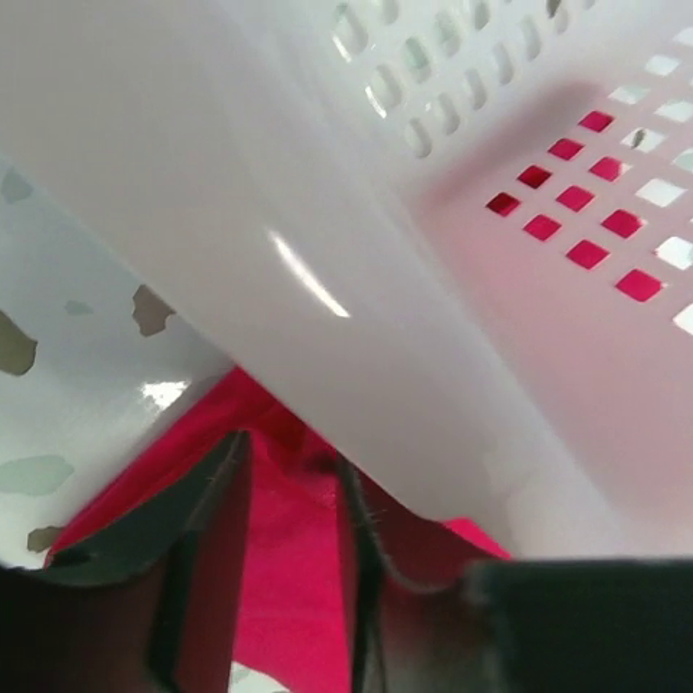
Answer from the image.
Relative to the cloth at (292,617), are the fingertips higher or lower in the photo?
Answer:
higher
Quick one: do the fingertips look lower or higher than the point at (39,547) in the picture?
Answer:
higher
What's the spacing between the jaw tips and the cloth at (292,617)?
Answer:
~4.0in
